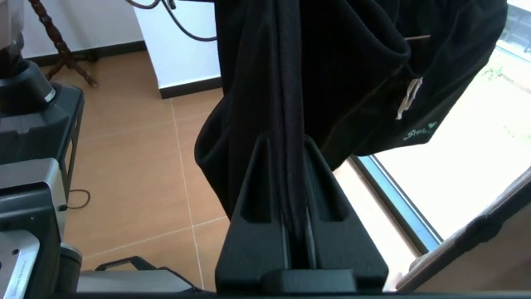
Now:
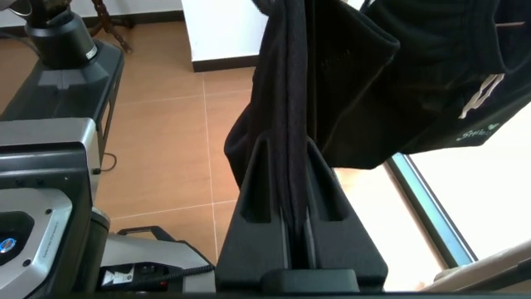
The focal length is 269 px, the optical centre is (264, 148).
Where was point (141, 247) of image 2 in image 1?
[121, 280]
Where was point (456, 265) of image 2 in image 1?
[427, 251]
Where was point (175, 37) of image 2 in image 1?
[139, 67]
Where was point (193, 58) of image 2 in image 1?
[160, 85]
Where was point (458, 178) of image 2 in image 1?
[420, 171]
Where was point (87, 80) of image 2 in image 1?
[47, 122]
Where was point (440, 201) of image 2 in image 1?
[408, 194]
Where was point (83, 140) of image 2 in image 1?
[47, 180]
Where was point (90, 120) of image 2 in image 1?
[53, 160]
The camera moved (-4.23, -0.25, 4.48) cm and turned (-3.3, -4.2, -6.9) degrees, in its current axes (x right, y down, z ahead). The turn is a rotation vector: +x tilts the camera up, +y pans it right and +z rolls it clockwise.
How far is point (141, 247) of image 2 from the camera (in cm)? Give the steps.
Same point in image 1: (121, 280)
Lens distortion: small
Without the rotation = (121, 280) rotated by (3.3, 4.2, 6.9) degrees = (136, 241)
Parallax in y = 241 - 247 = -6 px, too small to triangulate
Depth ≈ 90.3 cm
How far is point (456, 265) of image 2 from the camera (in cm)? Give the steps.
Same point in image 1: (427, 251)
Lens distortion: small
Without the rotation = (427, 251) rotated by (3.3, 4.2, 6.9) degrees = (438, 258)
Parallax in x = 438 - 456 = -18 px
Pixels from centre = 438 - 264 = 174 px
Depth = (focal length · move right - pixels from centre · move ahead) / parallax = (269 · (-4.23) - 174 · 4.48) / (-18) = (-1137.87 - 779.52) / (-18) = -1917.39 / (-18) = 106.5 cm
